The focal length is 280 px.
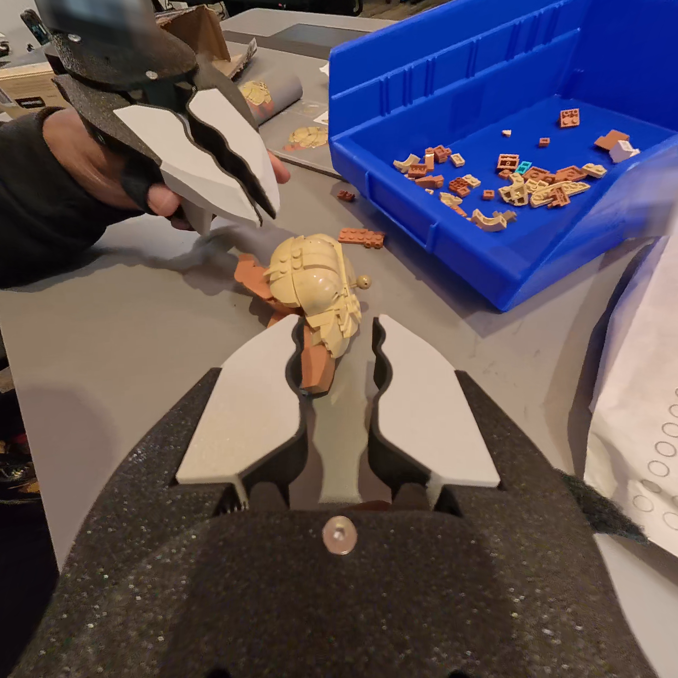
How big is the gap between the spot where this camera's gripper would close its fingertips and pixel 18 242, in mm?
300

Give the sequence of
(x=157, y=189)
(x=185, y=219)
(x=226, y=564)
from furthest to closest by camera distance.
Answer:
(x=185, y=219), (x=157, y=189), (x=226, y=564)

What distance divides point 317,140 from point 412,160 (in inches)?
5.30

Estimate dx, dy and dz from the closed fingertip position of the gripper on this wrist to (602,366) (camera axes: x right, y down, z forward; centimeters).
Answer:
(14.0, 2.4, 0.6)

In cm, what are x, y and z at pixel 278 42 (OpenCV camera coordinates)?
(-12.4, -60.9, 58.4)

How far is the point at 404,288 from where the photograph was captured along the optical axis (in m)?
0.21

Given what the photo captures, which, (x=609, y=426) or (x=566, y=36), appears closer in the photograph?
(x=609, y=426)

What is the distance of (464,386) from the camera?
0.09 meters

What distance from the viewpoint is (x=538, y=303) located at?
19.1 centimetres

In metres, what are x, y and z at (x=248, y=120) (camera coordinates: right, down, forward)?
(-0.057, -0.137, 0.179)

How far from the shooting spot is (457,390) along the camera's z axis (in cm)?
8.6

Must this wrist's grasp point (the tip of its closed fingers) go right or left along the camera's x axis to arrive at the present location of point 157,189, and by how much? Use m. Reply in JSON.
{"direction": "left", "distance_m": 0.111}

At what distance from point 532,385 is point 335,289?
126mm

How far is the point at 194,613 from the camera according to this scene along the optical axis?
4.1cm

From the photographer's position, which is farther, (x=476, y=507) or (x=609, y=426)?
(x=609, y=426)

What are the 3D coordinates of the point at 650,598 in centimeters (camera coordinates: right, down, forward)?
(12.6, 10.5, 11.5)

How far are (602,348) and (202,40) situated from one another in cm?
81.1

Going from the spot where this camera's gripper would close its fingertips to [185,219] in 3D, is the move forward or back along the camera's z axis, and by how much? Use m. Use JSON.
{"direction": "forward", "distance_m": 0.075}

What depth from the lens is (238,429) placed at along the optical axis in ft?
0.24

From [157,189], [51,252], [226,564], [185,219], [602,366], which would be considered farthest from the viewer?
[51,252]

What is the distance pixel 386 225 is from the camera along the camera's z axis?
0.25m

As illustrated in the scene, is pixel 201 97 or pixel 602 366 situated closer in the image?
pixel 602 366

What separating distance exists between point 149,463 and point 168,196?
0.569 feet

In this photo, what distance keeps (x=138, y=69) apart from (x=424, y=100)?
8.64 inches

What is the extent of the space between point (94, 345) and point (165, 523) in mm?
239

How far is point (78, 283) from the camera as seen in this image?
0.27 m

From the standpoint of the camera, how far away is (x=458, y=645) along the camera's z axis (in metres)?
0.04
